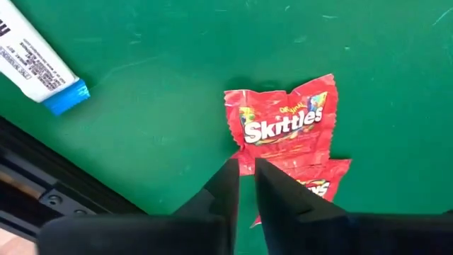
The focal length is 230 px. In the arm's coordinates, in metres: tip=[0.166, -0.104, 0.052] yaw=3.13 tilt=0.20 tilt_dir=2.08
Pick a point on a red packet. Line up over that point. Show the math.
Red packet: at (280, 122)
Spot straight below the gripper: (236, 125)
Gap right in the image ≈ 0.028 m
Gap up in the image ≈ 0.001 m
Image right, in the arm's axes = (cos(yaw), sin(yaw)) = (cos(3.13), sin(3.13)) = (-1.000, 0.012)
Image up, in the arm's axes = (-sin(yaw), cos(yaw)) = (-0.012, -1.000)
Move = gap right × image right + gap up × image up = 0.028 × (-1.000, 0.012) + 0.001 × (-0.012, -1.000) = (-0.028, -0.001) m
Target = tip + move = (0.166, -0.104) + (-0.028, -0.001) = (0.138, -0.105) m
Length of the move = √((-0.028)² + (-0.001)²) = 0.028 m
Lined up before the move (within 0.02 m)? 0.028 ≥ 0.02, so no
